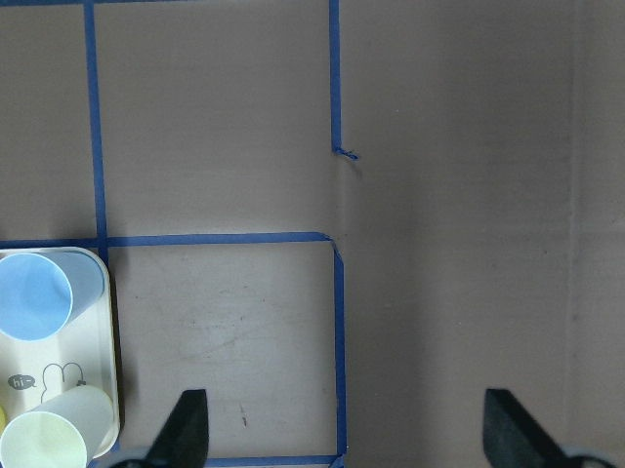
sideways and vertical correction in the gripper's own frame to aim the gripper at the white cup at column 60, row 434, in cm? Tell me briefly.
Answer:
Move 28.2 cm to the left and 18.5 cm down.
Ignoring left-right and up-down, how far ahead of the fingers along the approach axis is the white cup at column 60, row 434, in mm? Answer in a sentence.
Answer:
The forward offset of the white cup at column 60, row 434 from the gripper's fingertips along the gripper's axis is 291 mm.
